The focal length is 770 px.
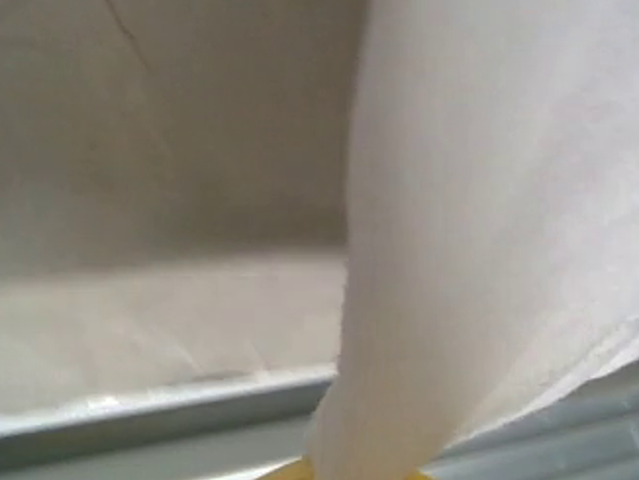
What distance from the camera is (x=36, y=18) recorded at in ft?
0.248

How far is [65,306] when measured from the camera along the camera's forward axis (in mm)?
106

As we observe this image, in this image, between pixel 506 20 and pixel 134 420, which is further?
pixel 134 420

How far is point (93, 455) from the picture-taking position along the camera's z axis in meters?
0.135

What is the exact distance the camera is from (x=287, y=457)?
0.515 feet

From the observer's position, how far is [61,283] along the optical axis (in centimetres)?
10.2

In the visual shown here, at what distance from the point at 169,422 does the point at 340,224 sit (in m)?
0.050

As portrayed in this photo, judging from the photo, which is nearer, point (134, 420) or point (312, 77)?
point (312, 77)

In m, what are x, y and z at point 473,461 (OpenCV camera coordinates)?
(0.039, 0.056, 0.195)

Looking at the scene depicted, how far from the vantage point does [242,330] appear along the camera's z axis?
123mm

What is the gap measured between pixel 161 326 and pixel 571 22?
7.1cm

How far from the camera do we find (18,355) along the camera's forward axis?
109mm

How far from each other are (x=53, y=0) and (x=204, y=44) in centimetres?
1.6

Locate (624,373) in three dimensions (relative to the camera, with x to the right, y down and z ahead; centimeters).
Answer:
(7.5, 3.3, 18.7)

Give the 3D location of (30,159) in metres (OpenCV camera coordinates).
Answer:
(-0.033, -0.009, 0.087)

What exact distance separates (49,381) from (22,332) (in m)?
0.012

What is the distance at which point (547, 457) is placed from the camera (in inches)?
8.32

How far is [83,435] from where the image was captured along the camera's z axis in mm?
129

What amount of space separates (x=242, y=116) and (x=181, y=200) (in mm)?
14
